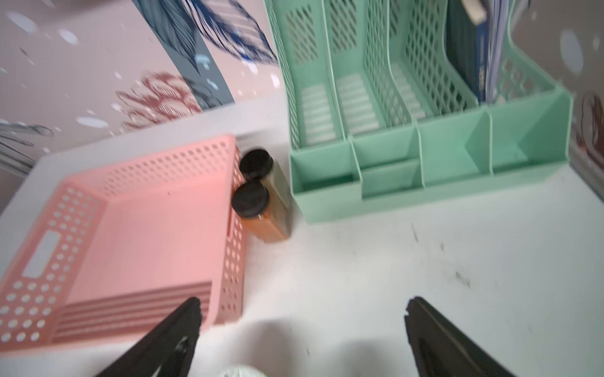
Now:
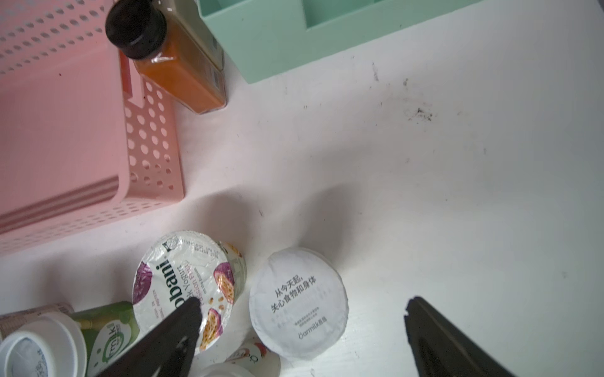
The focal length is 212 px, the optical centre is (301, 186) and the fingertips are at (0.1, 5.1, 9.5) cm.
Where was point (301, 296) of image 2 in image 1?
out of view
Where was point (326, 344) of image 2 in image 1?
out of view
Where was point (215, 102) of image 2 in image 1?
[281, 238]
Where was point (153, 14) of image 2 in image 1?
[263, 193]
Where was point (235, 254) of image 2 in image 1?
out of view
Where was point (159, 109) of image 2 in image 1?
[239, 238]
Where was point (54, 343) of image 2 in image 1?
out of view
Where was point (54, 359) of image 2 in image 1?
out of view
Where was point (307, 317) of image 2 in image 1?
out of view
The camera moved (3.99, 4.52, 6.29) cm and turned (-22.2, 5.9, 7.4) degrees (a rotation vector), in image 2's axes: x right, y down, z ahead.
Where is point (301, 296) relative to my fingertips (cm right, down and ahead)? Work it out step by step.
Same point in image 1: out of view, so can't triangulate
Depth by eye ~ 14.4 cm
Right of the camera ~ -0.1 cm
Down from the camera ~ 7.0 cm
From the fingertips = (right, down, depth) - fingertips = (-0.1, 7.0, 14.4) - (0.1, 5.1, 9.5) = (-0.2, 1.9, 4.9) cm
Would closing now pinch that exact spot? no
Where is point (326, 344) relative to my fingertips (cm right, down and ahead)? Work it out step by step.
Same point in image 1: out of view, so can't triangulate
Depth by eye ~ 14.1 cm
Right of the camera ~ 1.6 cm
Down from the camera ~ 9.8 cm
From the fingertips = (right, down, depth) - fingertips = (1.6, 9.8, 14.1) - (0.1, 5.1, 9.5) = (1.5, 4.7, 4.6) cm
Would closing now pinch that exact spot? no
